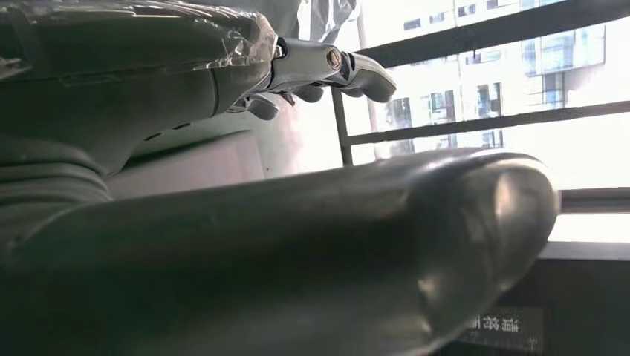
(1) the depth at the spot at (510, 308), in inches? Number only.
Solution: 10.9
